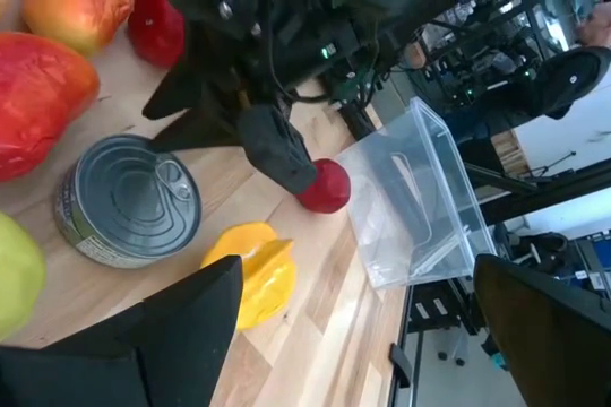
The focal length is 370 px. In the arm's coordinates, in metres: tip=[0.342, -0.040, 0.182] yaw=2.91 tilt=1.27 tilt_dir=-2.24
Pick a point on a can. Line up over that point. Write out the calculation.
Can: pixel (128, 208)
Going straight down, the gripper lands at: (60, 376)
Offset right in the picture ≈ -0.017 m (as if seen from straight overhead; perspective puts the point's pixel right of the landing spot)
Offset up in the picture ≈ 0.089 m
Picture right, in the arm's axes = (cos(yaw), sin(yaw)) = (cos(2.91), sin(2.91)) = (-0.973, 0.230)
Picture up, in the arm's axes = (-sin(yaw), cos(yaw)) = (-0.230, -0.973)
Move = offset right · picture right + offset up · picture up = -0.017 · (-0.973, 0.230) + 0.089 · (-0.230, -0.973) = (-0.004, -0.091) m
New position = tip + move = (0.342, -0.040) + (-0.004, -0.091) = (0.338, -0.131) m
Length of the move = √((-0.004)² + (-0.091)²) = 0.091 m
Lined up already (within 0.02 m)? 0.091 ≥ 0.02, so no
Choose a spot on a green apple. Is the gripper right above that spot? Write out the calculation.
Green apple: pixel (5, 259)
Going straight down, the gripper lands at: (60, 376)
Offset right in the picture ≈ -0.060 m
Offset up in the picture ≈ 0.020 m
Picture right, in the arm's axes = (cos(yaw), sin(yaw)) = (cos(2.91), sin(2.91)) = (-0.973, 0.230)
Picture up, in the arm's axes = (-sin(yaw), cos(yaw)) = (-0.230, -0.973)
Move = offset right · picture right + offset up · picture up = -0.060 · (-0.973, 0.230) + 0.020 · (-0.230, -0.973) = (0.054, -0.033) m
New position = tip + move = (0.342, -0.040) + (0.054, -0.033) = (0.396, -0.073) m
Length of the move = √(0.054² + (-0.033)²) = 0.063 m
Lined up (within 0.02 m)? 0.063 ≥ 0.02, so no
